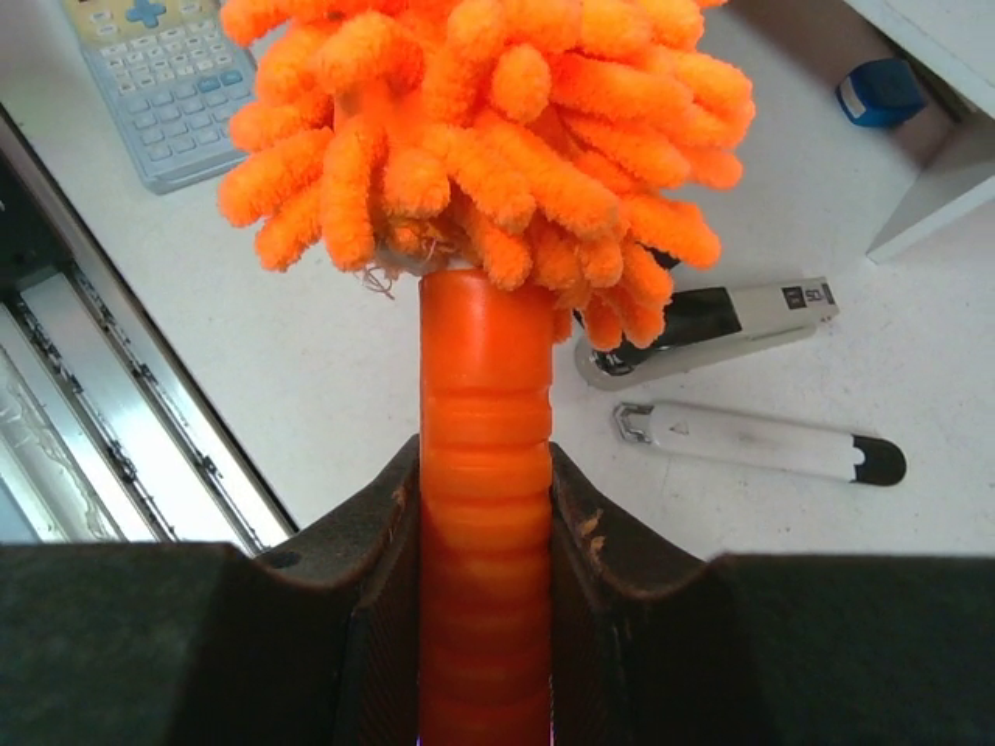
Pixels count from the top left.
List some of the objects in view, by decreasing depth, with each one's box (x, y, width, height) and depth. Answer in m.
- calculator: [59, 0, 196, 194], 0.338 m
- stapler: [575, 277, 263, 113], 0.309 m
- white shelf: [846, 0, 149, 261], 0.298 m

